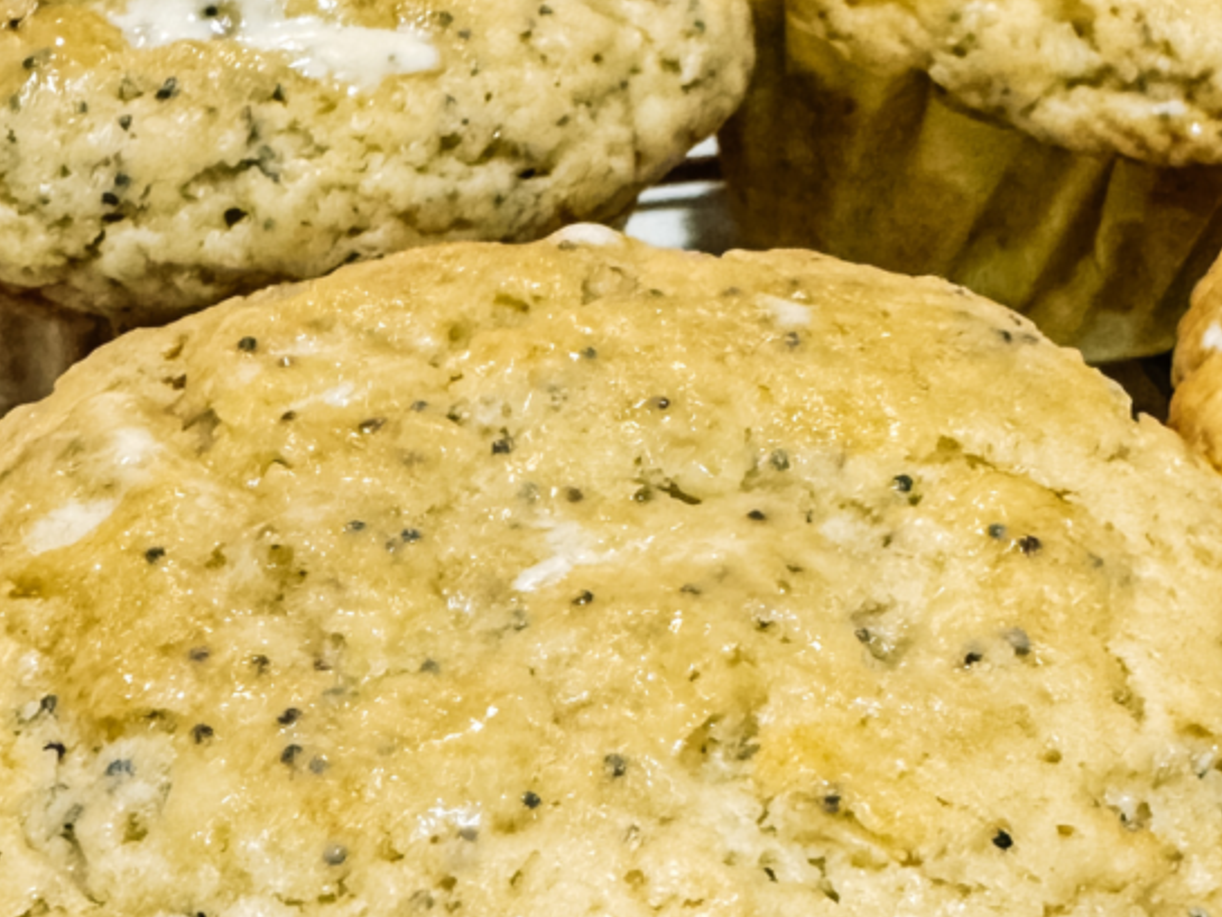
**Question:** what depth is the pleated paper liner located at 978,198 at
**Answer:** roughly 24.3 centimeters

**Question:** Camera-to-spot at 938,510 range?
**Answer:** roughly 18.1 centimeters

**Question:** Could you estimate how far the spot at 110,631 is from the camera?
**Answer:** roughly 17.1 centimeters

